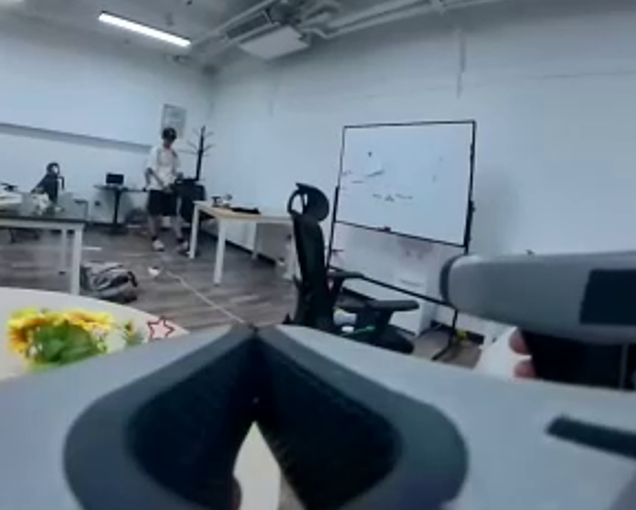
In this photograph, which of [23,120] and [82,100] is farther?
[82,100]

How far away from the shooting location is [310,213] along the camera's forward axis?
1.480 meters

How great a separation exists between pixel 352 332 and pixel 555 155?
197.3cm

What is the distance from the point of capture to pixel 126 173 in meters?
4.392

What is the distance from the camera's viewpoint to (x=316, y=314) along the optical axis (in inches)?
59.26

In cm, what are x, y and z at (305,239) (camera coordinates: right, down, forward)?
(-5.2, -6.6, 147.9)

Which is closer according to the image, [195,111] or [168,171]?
[168,171]

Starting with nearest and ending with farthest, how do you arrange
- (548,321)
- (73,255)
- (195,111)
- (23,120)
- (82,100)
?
1. (548,321)
2. (73,255)
3. (23,120)
4. (82,100)
5. (195,111)

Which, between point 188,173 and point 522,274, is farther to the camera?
point 188,173

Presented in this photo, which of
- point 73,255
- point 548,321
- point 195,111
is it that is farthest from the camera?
point 195,111

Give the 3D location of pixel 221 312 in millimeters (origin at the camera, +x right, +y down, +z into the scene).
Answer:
(-750, 479, 2650)

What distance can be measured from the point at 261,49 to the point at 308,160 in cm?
155.2

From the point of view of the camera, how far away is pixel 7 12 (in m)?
2.365

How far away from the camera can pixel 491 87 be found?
2414mm

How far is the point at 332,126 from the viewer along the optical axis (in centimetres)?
347.5

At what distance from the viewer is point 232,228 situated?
471.9 centimetres

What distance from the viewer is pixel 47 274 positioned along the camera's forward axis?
244.3 centimetres

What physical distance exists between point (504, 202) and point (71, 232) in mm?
4655

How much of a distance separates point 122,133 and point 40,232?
187.8cm

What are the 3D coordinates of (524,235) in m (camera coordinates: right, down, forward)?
(1.549, -0.083, 2.406)

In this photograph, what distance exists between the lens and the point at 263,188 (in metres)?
4.210

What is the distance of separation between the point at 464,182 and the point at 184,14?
384.5cm

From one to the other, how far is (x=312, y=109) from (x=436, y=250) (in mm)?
2158
